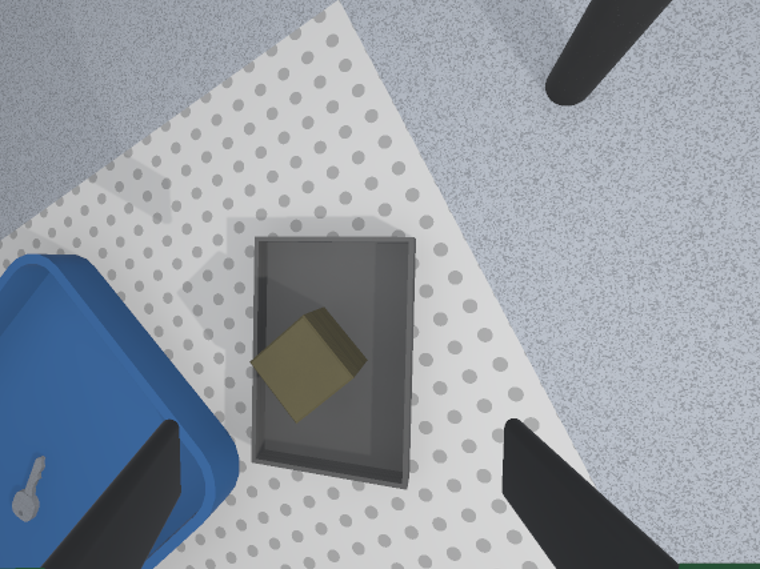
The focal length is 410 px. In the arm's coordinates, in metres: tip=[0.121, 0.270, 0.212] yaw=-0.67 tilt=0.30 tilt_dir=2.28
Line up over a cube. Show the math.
Cube: at (308, 363)
Going straight down, the gripper lands at: (392, 359)
Error right in the picture ≈ -0.036 m
Error up in the picture ≈ 0.005 m
Picture right, in the arm's axes = (cos(yaw), sin(yaw)) = (cos(-0.67), sin(-0.67)) = (0.784, -0.621)
Picture up, in the arm's axes = (-sin(yaw), cos(yaw)) = (0.621, 0.784)
Move = error right · picture right + error up · picture up = -0.036 · (0.784, -0.621) + 0.005 · (0.621, 0.784) = (-0.025, 0.026) m
Goal = tip + move = (0.121, 0.270) + (-0.025, 0.026) = (0.096, 0.296) m
Length of the move = √((-0.025)² + 0.026²) = 0.036 m
Lined up before moving (within 0.02 m)? 0.036 ≥ 0.02, so no
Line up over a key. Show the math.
Key: at (27, 496)
Going straight down, the gripper lands at: (392, 359)
Error right in the picture ≈ -0.261 m
Error up in the picture ≈ -0.117 m
Picture right, in the arm's axes = (cos(yaw), sin(yaw)) = (cos(-0.67), sin(-0.67)) = (0.784, -0.621)
Picture up, in the arm's axes = (-sin(yaw), cos(yaw)) = (0.621, 0.784)
Move = error right · picture right + error up · picture up = -0.261 · (0.784, -0.621) + (-0.117) · (0.621, 0.784) = (-0.277, 0.070) m
Goal = tip + move = (0.121, 0.270) + (-0.277, 0.070) = (-0.156, 0.340) m
Length of the move = √((-0.277)² + 0.070²) = 0.286 m
Lined up before moving (within 0.02 m)? 0.286 ≥ 0.02, so no
